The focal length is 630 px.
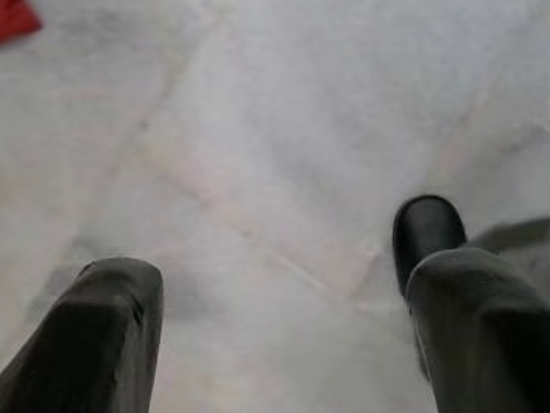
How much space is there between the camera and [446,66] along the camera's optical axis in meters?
0.611

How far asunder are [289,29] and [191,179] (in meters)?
0.178

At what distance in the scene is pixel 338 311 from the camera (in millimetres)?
634

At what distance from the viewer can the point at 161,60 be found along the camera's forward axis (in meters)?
0.636

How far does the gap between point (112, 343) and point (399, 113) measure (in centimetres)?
57.6

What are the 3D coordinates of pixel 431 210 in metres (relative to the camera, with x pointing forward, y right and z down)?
(0.606, 0.150, 0.004)

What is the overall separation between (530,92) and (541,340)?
0.589m

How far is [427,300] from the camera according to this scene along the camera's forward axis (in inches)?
3.86

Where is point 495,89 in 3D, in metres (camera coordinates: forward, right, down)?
(0.608, 0.209, -0.111)

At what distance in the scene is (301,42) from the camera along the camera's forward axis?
24.51 inches

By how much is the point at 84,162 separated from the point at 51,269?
124 mm

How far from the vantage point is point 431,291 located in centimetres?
9.6

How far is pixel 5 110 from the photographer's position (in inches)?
25.87

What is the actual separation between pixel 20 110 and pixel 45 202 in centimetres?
10.1

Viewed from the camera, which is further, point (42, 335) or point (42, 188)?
point (42, 188)

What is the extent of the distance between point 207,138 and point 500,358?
58.2cm

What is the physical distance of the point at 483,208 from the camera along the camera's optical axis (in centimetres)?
61.3

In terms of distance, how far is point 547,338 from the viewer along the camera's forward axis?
6.9 cm

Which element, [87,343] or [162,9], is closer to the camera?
[87,343]

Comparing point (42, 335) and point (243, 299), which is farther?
point (243, 299)

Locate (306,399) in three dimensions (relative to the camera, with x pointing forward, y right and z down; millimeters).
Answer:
(645, 32, 203)
